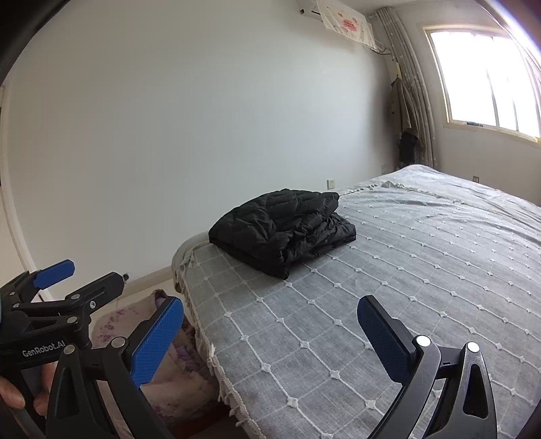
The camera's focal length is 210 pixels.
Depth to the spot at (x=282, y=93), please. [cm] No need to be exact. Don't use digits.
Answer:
one hundred twenty-seven centimetres
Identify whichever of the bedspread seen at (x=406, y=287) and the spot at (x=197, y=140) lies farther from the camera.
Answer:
the spot at (x=197, y=140)
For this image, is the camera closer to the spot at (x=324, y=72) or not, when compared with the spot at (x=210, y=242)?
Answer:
no
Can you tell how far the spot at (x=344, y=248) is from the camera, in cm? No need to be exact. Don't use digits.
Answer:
fifty-one centimetres
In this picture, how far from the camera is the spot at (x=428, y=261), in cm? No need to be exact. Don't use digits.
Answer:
thirty-nine centimetres
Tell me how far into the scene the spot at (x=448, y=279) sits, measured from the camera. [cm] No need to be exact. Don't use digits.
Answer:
thirty-two centimetres
